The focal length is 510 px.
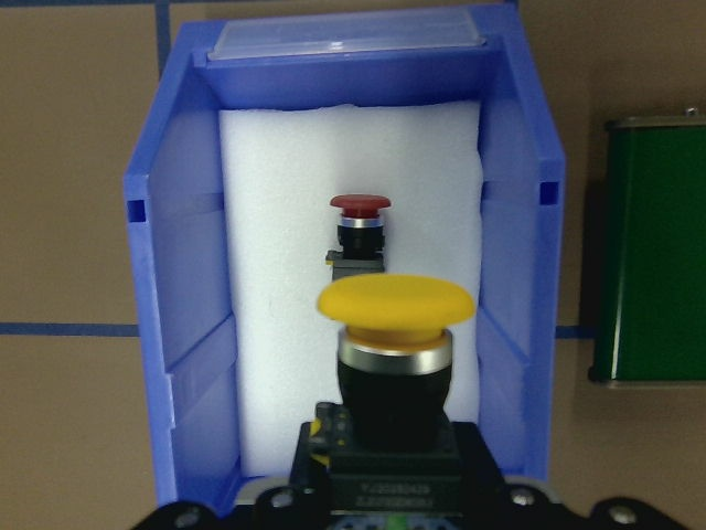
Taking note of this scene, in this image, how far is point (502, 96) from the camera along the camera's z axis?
281 mm

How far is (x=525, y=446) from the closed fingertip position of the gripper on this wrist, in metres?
0.124

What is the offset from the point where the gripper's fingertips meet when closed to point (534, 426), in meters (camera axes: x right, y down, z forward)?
(0.076, 0.022, 0.093)

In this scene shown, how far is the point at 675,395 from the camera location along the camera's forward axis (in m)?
0.389

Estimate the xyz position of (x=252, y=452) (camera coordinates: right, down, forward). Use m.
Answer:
(-0.075, 0.134, 0.372)

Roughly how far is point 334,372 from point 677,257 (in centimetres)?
22.8

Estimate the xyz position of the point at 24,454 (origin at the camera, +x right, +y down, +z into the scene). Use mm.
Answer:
(-269, 152, 414)

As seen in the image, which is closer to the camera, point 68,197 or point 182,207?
point 182,207

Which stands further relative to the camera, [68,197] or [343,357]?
[68,197]

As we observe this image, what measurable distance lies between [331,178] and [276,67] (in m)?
0.076

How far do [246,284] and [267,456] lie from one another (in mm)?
128

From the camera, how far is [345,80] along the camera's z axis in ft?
1.013

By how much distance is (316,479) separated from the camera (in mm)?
122

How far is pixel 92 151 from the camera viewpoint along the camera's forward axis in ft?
1.216

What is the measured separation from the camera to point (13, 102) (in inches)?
14.42

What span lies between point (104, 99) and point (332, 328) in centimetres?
23.0

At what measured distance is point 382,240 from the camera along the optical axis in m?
0.320

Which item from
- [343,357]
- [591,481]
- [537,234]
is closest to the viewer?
[343,357]

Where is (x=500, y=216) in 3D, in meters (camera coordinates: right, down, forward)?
(0.083, -0.029, 0.294)

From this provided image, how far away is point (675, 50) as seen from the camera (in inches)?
13.64

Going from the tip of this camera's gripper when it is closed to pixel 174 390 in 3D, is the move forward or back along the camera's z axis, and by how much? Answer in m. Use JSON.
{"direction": "forward", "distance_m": 0.101}

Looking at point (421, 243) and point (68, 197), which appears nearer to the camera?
point (421, 243)

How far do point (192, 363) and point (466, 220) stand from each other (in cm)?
19.2

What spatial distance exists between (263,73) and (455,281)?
18.0 cm

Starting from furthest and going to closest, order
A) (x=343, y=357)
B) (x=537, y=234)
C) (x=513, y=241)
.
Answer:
(x=513, y=241) → (x=537, y=234) → (x=343, y=357)

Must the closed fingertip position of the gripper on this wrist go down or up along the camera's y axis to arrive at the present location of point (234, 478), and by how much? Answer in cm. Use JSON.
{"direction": "down", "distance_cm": 9.1}

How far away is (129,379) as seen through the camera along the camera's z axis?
39.9 cm
